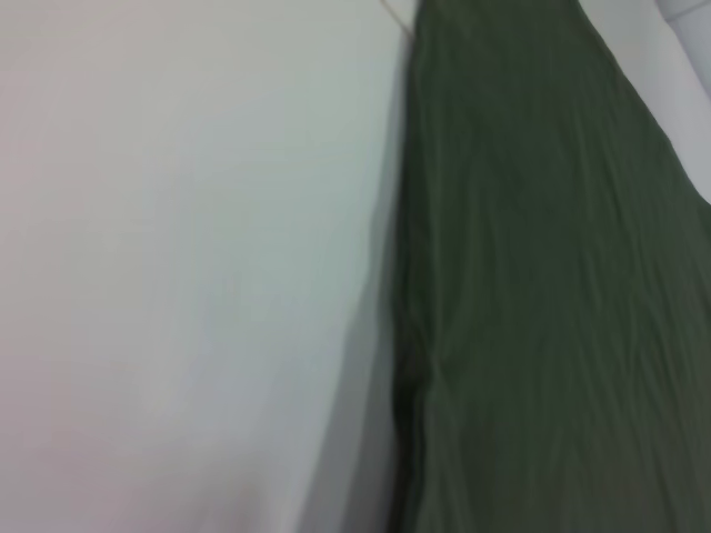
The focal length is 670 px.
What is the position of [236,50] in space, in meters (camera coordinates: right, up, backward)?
(-0.040, 0.080, -0.245)

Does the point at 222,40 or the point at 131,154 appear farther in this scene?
the point at 222,40

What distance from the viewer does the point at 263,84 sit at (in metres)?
0.252

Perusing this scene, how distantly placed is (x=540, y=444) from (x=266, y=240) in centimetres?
18.5

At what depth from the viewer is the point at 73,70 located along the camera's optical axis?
0.626ft

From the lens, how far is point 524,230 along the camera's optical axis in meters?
0.389

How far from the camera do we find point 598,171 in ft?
1.685

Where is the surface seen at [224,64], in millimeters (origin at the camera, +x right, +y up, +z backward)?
(-43, 72, -239)

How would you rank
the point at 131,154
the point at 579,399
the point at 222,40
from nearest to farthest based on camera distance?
1. the point at 131,154
2. the point at 222,40
3. the point at 579,399

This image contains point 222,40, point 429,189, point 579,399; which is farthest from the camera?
point 579,399

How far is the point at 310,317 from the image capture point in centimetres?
23.6

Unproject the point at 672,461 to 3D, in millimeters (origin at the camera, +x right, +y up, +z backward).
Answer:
(221, -130, -467)

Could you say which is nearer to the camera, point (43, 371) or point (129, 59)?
point (43, 371)

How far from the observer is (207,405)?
0.634ft

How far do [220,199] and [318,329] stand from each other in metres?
0.056

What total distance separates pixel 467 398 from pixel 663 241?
1.267 ft

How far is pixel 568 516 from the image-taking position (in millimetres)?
333

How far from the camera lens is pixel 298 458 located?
214mm

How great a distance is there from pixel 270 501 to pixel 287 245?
8.5 cm

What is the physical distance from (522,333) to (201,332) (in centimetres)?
20.3

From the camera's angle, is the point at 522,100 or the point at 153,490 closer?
the point at 153,490

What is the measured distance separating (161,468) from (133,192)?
3.03 inches

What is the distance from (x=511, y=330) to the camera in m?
0.343
